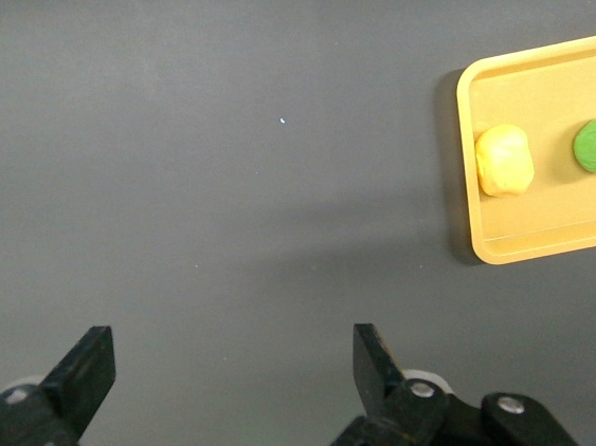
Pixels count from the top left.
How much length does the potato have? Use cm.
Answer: 8.4
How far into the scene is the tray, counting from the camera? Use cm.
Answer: 53.3
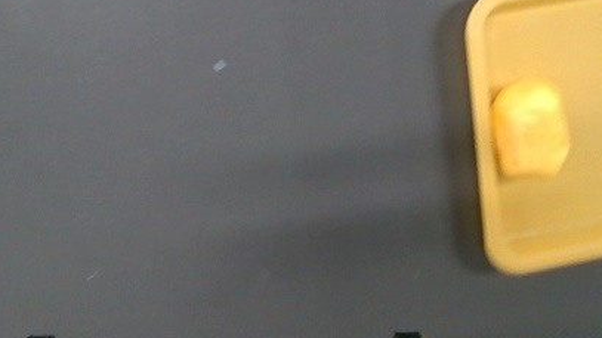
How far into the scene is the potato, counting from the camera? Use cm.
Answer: 48.1
